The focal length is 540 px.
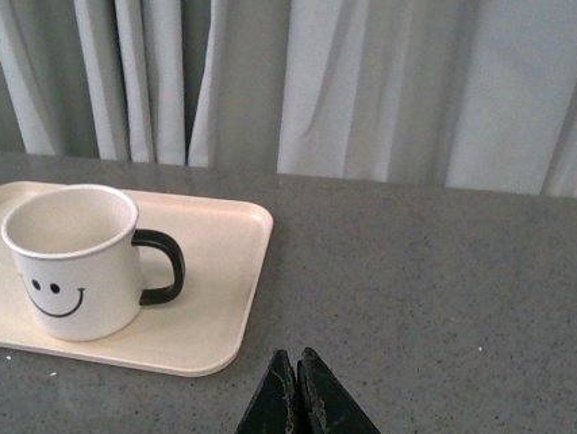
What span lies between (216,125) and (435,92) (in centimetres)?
24.2

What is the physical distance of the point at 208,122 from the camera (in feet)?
2.011

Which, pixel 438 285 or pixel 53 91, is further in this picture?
pixel 53 91

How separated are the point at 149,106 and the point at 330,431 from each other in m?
0.583

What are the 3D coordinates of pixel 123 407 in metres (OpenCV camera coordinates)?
(-0.110, 0.128, 0.347)

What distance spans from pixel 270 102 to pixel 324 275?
22.8 centimetres

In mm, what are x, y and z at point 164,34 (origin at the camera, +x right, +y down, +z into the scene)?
(-126, -184, 544)

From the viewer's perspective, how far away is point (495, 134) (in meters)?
0.579

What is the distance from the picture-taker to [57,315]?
14.70 inches

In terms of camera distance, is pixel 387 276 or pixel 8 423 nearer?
pixel 8 423

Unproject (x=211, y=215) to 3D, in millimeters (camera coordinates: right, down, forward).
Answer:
(-81, -1, 559)

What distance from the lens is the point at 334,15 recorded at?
1.705 feet

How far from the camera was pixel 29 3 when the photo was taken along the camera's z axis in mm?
577

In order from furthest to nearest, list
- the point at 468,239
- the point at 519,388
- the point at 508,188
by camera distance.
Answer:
1. the point at 508,188
2. the point at 468,239
3. the point at 519,388

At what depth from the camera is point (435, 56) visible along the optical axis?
0.562 meters

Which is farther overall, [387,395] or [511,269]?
[511,269]

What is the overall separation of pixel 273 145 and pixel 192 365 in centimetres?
32.7

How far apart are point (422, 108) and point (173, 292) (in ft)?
1.122

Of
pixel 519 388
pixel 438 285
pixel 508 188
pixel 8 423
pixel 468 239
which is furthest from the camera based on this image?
pixel 508 188

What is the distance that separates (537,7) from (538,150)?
14.7 centimetres

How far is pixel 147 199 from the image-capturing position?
1.877ft

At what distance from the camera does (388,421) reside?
13.79 inches

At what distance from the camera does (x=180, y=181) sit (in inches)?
24.56
